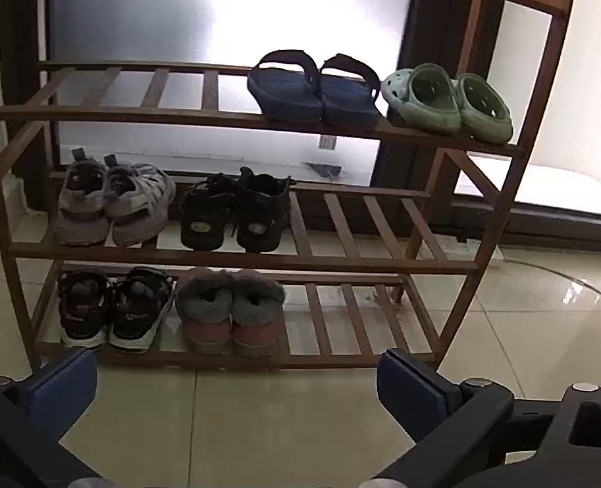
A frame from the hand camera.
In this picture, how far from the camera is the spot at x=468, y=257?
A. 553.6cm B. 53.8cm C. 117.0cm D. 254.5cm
C.
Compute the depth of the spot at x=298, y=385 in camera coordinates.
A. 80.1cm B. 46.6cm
A.
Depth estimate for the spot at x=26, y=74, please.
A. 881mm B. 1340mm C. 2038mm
A.
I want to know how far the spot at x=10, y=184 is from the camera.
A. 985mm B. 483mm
A.
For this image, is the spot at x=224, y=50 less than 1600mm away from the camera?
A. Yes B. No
A.
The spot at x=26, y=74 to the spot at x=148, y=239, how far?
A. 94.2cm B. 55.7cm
B.
